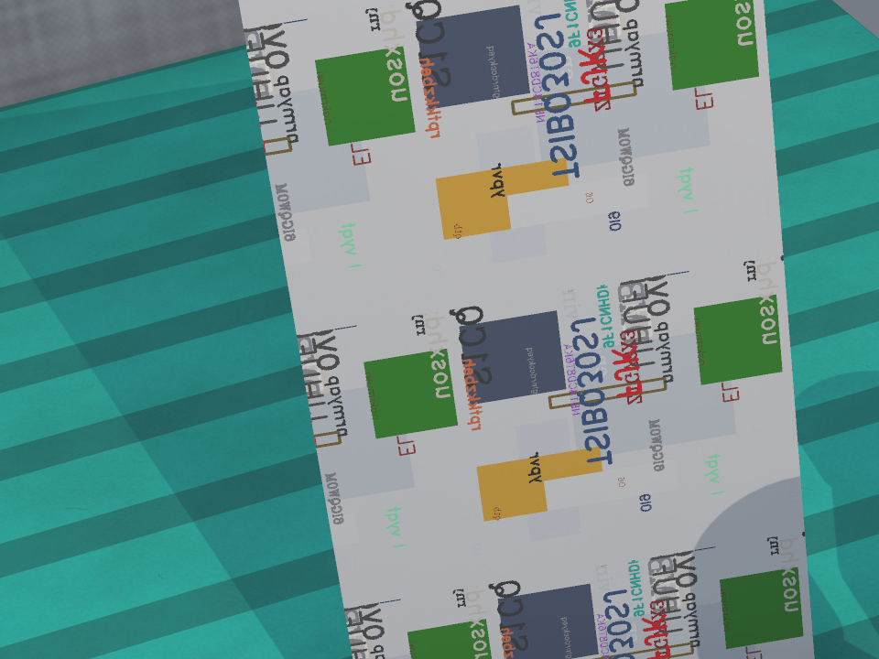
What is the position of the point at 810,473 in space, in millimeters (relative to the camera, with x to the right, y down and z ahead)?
(86, 33, 699)

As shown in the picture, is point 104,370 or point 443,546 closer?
point 443,546

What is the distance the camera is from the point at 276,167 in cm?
54.4

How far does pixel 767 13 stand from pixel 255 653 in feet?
1.09

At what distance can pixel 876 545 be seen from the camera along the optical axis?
0.67 m

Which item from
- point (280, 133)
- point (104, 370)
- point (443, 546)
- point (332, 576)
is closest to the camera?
point (280, 133)

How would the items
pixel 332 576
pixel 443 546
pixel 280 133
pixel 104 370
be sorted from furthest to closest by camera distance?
pixel 104 370
pixel 332 576
pixel 443 546
pixel 280 133

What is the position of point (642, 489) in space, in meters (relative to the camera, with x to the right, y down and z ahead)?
(0.040, 0.031, 0.587)

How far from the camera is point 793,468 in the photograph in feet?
1.93

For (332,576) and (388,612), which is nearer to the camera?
(388,612)

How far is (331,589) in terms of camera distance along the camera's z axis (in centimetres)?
68.3

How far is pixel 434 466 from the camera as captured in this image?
1.899 feet

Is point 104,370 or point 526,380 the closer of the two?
point 526,380

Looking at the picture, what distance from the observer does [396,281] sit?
1.830 feet

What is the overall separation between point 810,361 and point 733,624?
0.15 metres

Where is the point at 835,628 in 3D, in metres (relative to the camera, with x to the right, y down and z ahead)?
(0.085, 0.064, 0.647)

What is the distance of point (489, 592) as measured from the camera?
1.952 feet

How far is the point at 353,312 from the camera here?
0.56 metres

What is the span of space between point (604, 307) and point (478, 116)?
47mm

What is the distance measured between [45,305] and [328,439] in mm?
257

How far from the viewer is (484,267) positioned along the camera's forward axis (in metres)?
0.56
